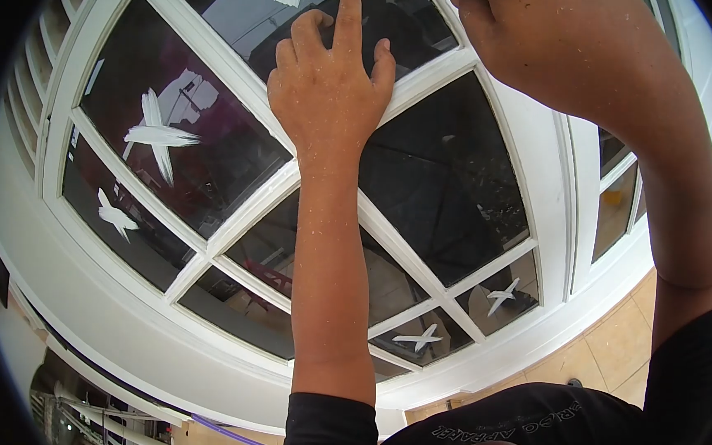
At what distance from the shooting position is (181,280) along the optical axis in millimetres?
344

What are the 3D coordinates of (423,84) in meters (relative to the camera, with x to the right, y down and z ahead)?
(0.065, -0.137, 0.219)

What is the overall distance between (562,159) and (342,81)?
32.2cm

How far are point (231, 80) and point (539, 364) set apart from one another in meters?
1.558

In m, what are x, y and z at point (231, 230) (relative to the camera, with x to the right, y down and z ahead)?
(-0.160, 0.009, 0.300)

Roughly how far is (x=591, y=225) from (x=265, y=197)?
612mm

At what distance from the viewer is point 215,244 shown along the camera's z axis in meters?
0.312

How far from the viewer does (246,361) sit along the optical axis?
0.523 meters

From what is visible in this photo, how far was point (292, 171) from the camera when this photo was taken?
0.265 meters

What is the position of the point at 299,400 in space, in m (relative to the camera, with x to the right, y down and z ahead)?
(-0.064, 0.190, 0.220)

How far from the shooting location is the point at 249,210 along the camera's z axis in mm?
286

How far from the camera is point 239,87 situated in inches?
7.85

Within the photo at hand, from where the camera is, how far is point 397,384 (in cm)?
71.2

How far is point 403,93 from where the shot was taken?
0.223 metres

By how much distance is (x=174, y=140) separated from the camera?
0.228 m
